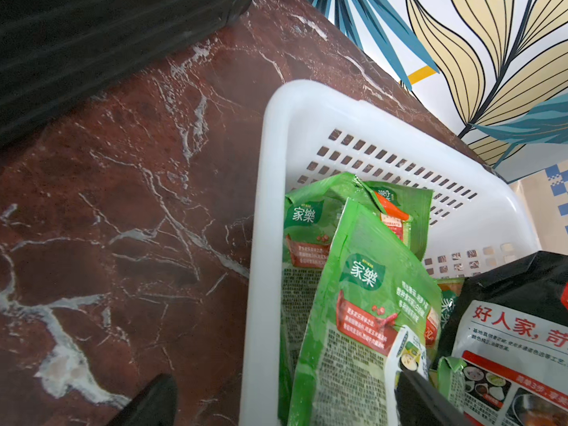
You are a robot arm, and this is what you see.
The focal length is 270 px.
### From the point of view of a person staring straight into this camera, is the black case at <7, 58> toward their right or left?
right

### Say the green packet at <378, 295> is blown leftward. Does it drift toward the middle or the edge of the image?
the middle

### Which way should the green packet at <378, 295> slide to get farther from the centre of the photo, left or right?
right

